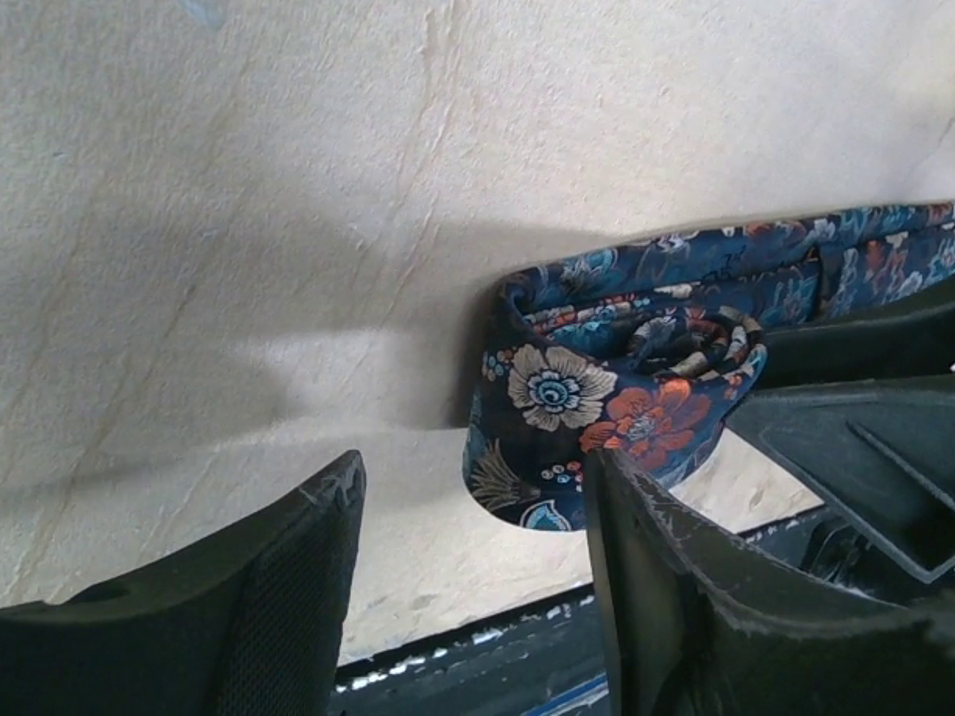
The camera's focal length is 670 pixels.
How far is the fabric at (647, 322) from my fingertips?
A) 32 mm
B) 70 mm
B
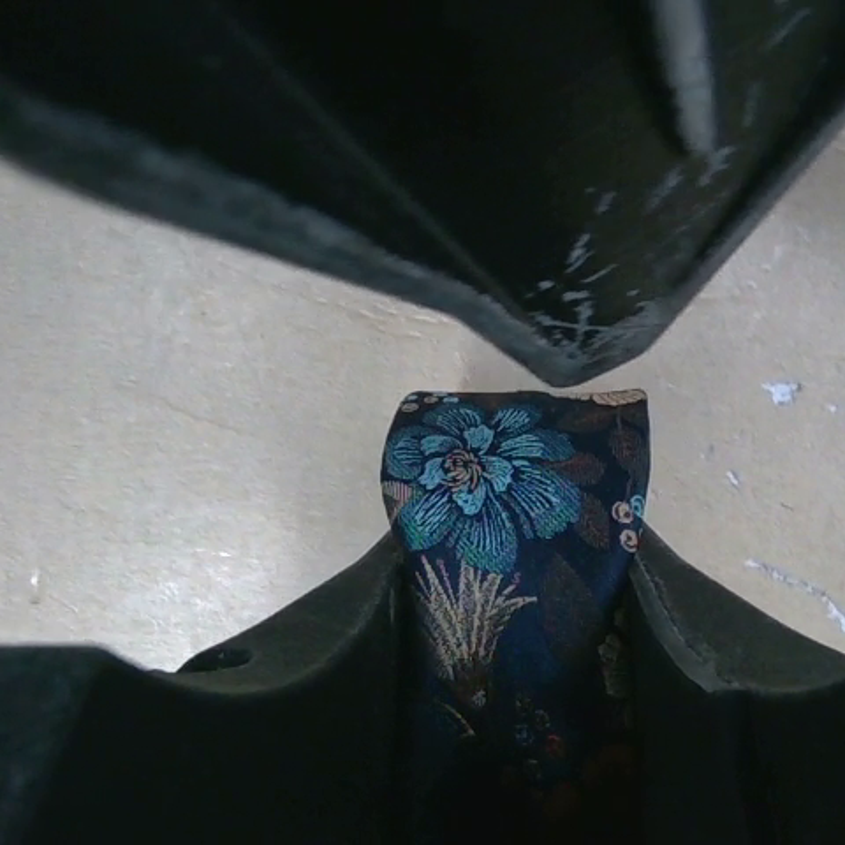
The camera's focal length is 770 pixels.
How far is the fabric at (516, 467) from my fingertips?
A) 20 mm
B) 40 mm
B
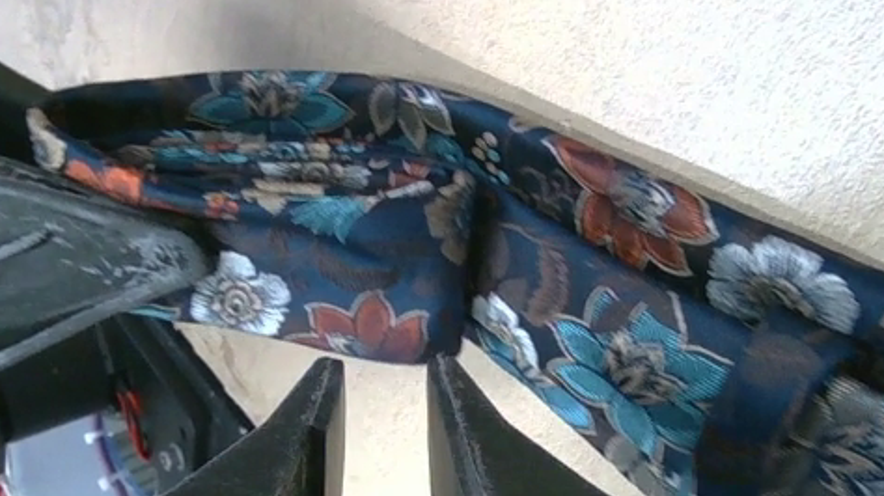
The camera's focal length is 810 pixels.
How far is the fabric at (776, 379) from my fingertips?
A) 66 mm
B) 95 mm
A
